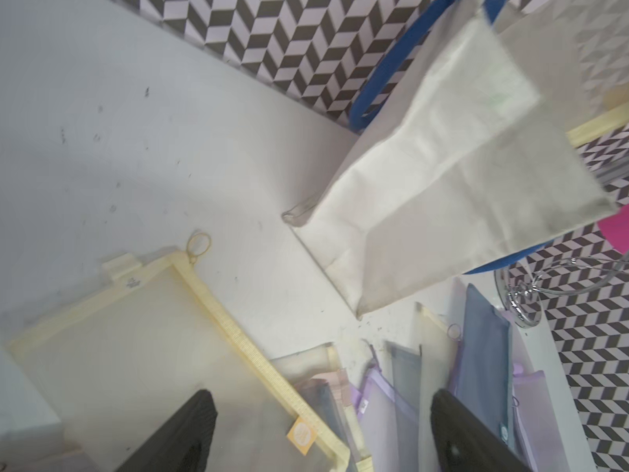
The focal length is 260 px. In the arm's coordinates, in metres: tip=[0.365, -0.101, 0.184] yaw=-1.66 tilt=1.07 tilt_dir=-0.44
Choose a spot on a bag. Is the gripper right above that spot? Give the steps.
Bag: pixel (441, 183)
Spot straight below the gripper: (200, 400)
Offset right in the picture ≈ 0.126 m
Offset up in the picture ≈ 0.147 m
Picture right, in the arm's axes = (cos(yaw), sin(yaw)) = (cos(-1.66), sin(-1.66)) = (-0.089, -0.996)
Picture up, in the arm's axes = (-sin(yaw), cos(yaw)) = (0.996, -0.089)
Move = offset right · picture right + offset up · picture up = 0.126 · (-0.089, -0.996) + 0.147 · (0.996, -0.089) = (0.135, -0.139) m
New position = tip + move = (0.365, -0.101) + (0.135, -0.139) = (0.500, -0.240) m
Distance to move = √(0.135² + (-0.139)²) = 0.194 m
Lined up (within 0.02 m)? 0.194 ≥ 0.02, so no
